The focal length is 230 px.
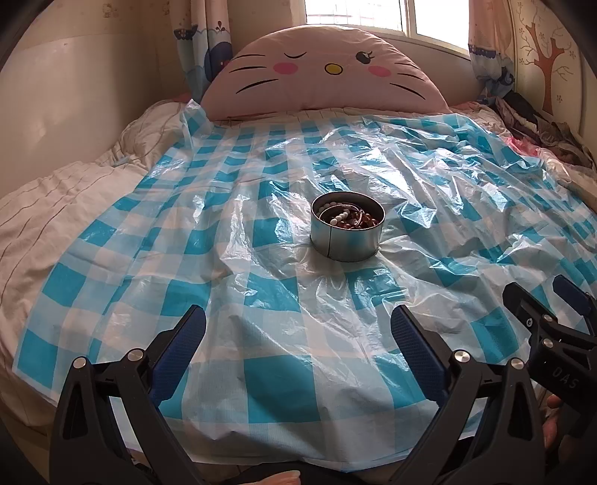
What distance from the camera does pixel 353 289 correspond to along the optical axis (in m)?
0.246

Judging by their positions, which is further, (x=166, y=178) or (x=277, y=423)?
(x=166, y=178)

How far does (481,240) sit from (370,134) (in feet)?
1.637

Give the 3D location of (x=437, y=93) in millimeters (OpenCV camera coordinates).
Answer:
(650, -691, 740)

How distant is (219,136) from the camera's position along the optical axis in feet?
2.404

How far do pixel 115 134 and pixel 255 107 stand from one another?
0.608 metres

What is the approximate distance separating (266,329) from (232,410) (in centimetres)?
7.8

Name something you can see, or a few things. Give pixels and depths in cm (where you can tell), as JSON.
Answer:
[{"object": "tree decal", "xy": [549, 63]}, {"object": "crinkled blue-and-white checked plastic sheet", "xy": [261, 298], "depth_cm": 22.4}, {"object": "large pink cat-face cushion", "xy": [324, 78], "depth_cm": 75.4}, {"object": "bright window", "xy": [377, 14]}, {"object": "round metal tin", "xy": [347, 231], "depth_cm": 26.1}]

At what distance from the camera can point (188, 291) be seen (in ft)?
0.809

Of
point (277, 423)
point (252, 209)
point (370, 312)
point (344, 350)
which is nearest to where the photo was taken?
point (277, 423)

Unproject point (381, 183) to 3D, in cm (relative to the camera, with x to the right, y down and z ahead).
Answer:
(15.4, -10.7, 38.7)

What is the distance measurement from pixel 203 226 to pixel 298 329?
0.238 metres

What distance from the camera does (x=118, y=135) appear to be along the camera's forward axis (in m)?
0.659

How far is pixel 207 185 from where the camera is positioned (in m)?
0.435

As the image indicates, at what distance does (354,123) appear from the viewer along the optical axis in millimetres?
732

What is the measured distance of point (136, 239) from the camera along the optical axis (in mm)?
303

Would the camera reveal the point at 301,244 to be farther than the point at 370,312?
Yes

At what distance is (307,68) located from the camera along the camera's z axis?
74.0cm
